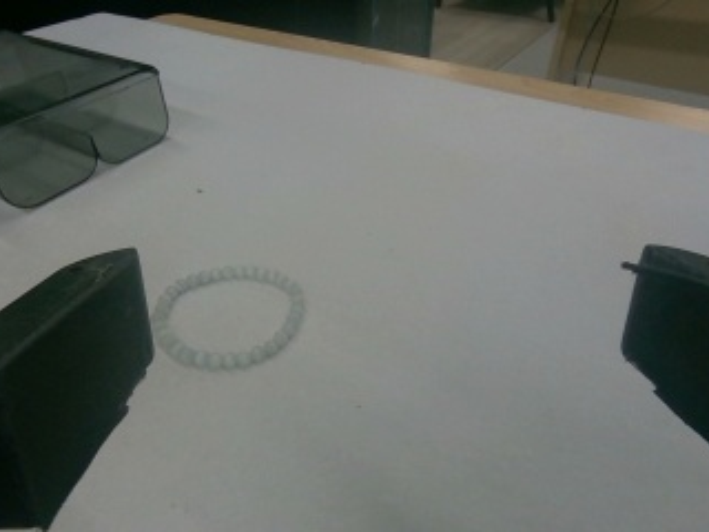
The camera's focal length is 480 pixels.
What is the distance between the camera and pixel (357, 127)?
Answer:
35.2 centimetres.
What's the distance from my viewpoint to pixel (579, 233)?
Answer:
25.1 centimetres.
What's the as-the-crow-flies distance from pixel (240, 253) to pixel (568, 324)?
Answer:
15.7 centimetres.
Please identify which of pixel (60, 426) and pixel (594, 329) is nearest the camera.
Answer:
Pixel (60, 426).
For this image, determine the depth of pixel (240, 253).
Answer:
24.6 centimetres.
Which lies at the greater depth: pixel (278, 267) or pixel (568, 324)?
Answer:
Pixel (278, 267).
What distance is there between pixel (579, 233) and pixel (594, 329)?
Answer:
6.7 centimetres.
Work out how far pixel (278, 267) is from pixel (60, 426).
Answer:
17.7 centimetres.
